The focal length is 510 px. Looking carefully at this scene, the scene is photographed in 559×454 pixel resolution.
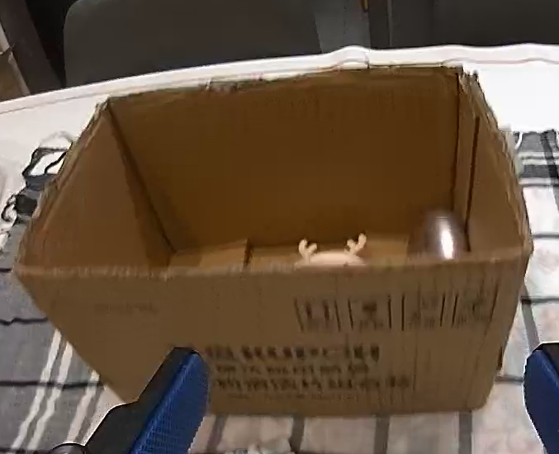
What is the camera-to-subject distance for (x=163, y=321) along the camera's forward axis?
0.227 metres

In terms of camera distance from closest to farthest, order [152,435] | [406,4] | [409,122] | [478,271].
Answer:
[152,435]
[478,271]
[409,122]
[406,4]

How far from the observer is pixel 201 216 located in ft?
1.252

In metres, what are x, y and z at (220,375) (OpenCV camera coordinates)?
(-0.033, 0.078, 0.262)

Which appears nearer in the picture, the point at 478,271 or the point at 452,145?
the point at 478,271

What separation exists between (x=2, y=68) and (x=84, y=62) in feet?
3.881

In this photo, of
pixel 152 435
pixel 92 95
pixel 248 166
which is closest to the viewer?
pixel 152 435

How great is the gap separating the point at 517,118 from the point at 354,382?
13.67 inches

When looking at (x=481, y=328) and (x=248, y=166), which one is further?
(x=248, y=166)

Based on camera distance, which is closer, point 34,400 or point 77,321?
point 77,321

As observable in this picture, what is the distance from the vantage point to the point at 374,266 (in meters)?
0.181

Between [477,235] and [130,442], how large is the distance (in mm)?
248

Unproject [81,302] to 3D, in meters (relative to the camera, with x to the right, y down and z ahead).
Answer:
(-0.094, 0.035, 0.226)

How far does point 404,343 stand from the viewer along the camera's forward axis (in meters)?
0.218

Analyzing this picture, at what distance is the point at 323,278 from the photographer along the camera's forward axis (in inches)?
7.38

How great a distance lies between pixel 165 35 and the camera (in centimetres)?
64.9

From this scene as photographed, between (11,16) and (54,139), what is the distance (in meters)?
1.302

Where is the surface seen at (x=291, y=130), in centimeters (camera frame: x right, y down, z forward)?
(0.7, -6.1, 31.6)

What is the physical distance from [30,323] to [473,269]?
370 millimetres

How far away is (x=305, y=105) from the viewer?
11.87 inches

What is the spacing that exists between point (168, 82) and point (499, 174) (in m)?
0.516

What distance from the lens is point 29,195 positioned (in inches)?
20.33

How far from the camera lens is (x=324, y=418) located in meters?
0.300
